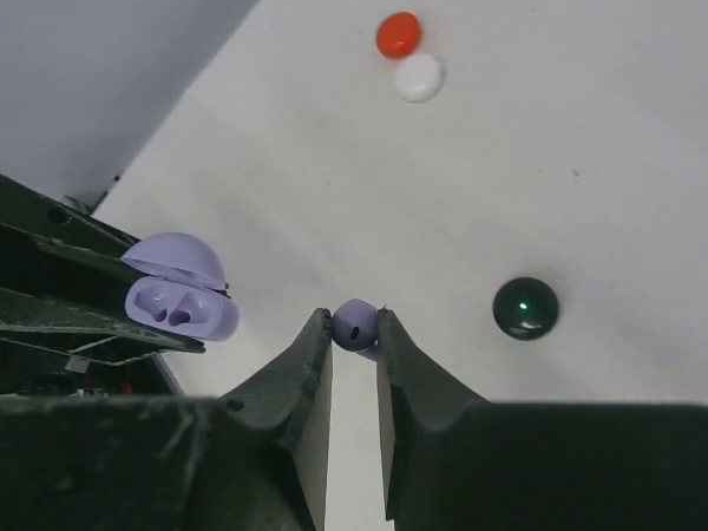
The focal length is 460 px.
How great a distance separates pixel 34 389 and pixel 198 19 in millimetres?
535

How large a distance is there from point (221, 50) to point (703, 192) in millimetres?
573

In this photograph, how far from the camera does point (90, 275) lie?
0.240 meters

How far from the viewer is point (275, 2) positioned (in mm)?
592

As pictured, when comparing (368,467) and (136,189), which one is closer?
(368,467)

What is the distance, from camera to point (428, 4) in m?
0.483

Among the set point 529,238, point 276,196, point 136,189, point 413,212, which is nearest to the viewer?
point 529,238

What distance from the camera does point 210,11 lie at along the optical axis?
26.34 inches

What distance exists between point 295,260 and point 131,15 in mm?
425

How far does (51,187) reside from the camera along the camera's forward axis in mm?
681

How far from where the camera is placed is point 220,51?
61.7 cm

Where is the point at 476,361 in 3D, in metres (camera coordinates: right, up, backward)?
(0.099, -0.078, -0.369)

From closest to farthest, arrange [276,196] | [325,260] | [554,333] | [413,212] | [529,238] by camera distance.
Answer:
[554,333], [529,238], [413,212], [325,260], [276,196]

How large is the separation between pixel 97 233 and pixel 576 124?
0.366 m

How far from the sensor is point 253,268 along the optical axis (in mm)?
495

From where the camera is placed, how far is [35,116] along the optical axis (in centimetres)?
61.1

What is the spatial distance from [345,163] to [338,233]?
76mm

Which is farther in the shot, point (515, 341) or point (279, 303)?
point (279, 303)

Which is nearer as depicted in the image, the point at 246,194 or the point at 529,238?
the point at 529,238

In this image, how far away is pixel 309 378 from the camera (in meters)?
0.089

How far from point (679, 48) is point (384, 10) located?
0.961ft

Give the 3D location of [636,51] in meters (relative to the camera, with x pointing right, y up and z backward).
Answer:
(0.236, 0.179, -0.375)

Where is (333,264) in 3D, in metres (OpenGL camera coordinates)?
(-0.020, 0.001, -0.451)
